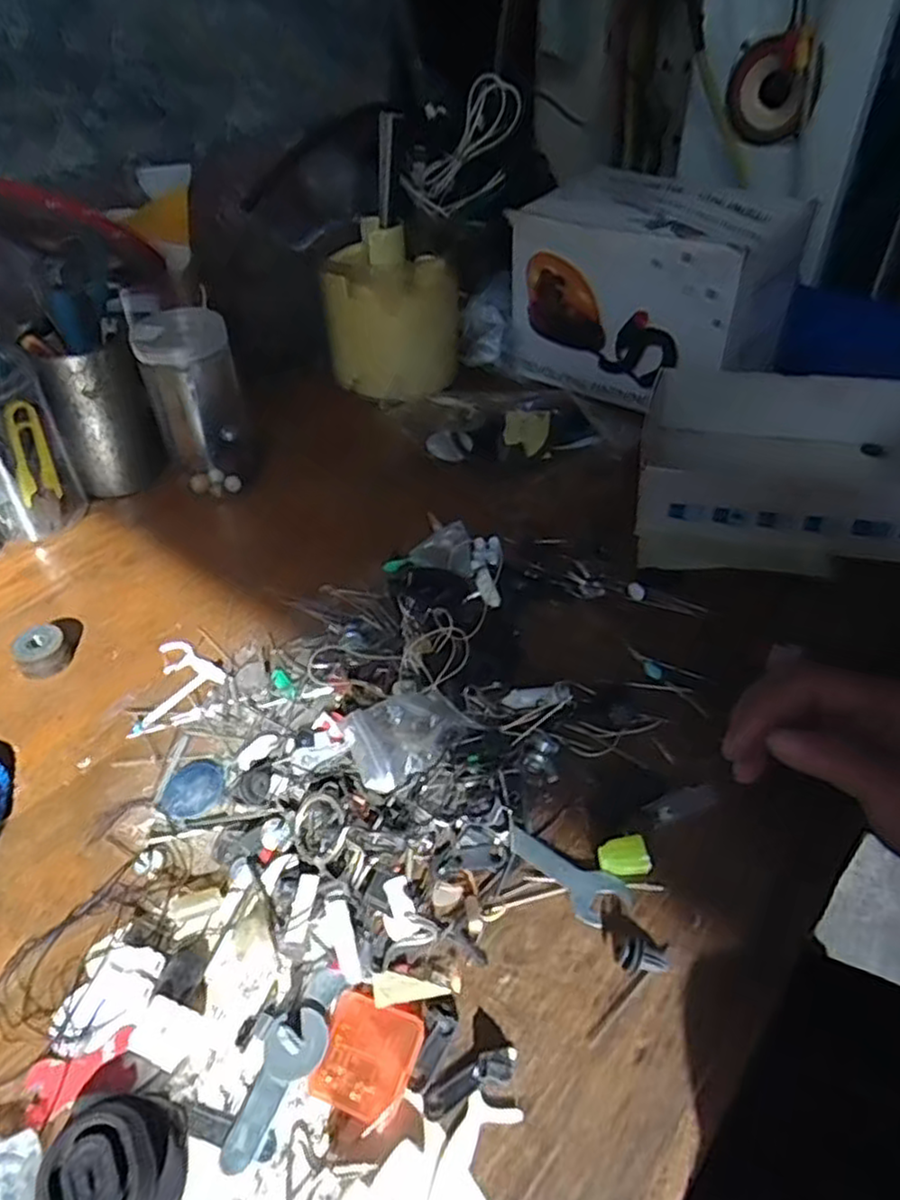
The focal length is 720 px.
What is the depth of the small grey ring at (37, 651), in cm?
42.4
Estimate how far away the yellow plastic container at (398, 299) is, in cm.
64.6
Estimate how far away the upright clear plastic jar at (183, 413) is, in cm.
52.9
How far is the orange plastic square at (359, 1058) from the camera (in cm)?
26.5
